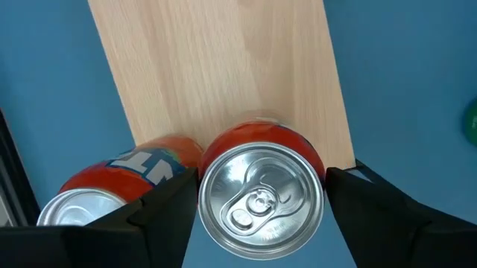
**Question:** Guess how far the orange can at 260,195 is from the lens.
[A] 0.11 m
[B] 0.46 m
[C] 0.22 m
**Answer:** A

